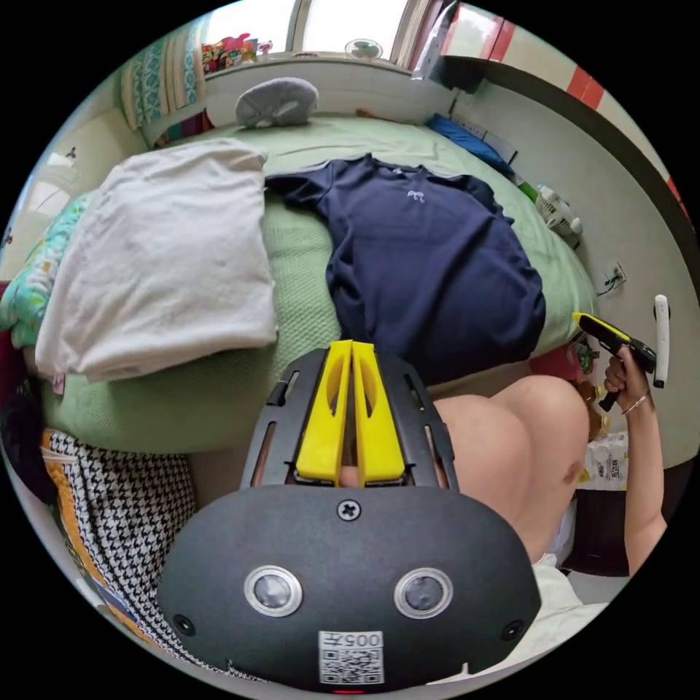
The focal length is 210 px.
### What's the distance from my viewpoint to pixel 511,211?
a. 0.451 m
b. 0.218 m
a.

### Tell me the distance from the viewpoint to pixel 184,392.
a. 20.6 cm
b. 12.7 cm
a.

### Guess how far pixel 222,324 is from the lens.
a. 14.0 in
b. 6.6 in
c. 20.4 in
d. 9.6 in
b.

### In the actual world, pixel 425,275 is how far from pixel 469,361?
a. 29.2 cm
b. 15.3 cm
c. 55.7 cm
b.

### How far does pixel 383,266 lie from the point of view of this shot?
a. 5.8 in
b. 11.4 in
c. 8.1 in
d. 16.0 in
b.

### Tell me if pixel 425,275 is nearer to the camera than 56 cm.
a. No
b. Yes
b.

